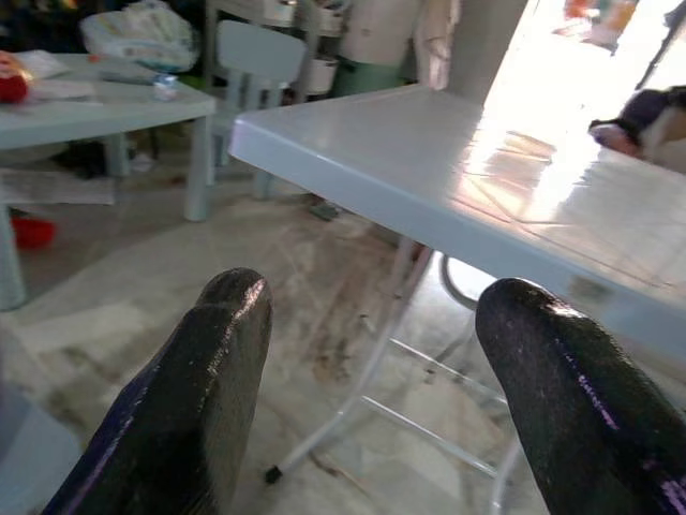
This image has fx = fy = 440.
Q: Please tell me the depth of the spot at pixel (330,351) as seen from the camera.
Options: 125.2 centimeters | 226.7 centimeters | 69.1 centimeters
A: 125.2 centimeters
Q: From the spot at pixel (543,382), how far is the spot at pixel (555,216)?
Options: 25.0 centimeters | 45.1 centimeters
A: 45.1 centimeters
Q: depth of the spot at pixel (342,493)
Options: 144.7 centimeters | 91.8 centimeters | 228.1 centimeters | 58.2 centimeters
A: 91.8 centimeters
Q: depth of the spot at pixel (555,216)
Options: 47.7 centimeters | 70.4 centimeters
A: 47.7 centimeters
Q: camera to the spot at pixel (543,382) distance pls
Options: 14.2 centimeters | 7.5 centimeters | 4.0 centimeters | 2.1 centimeters
A: 7.5 centimeters
Q: The spot at pixel (324,189) vs the spot at pixel (630,298): how much deeper into the scene is the first?
Options: 88.6 centimeters | 18.6 centimeters | 40.6 centimeters | 8.5 centimeters
A: 8.5 centimeters
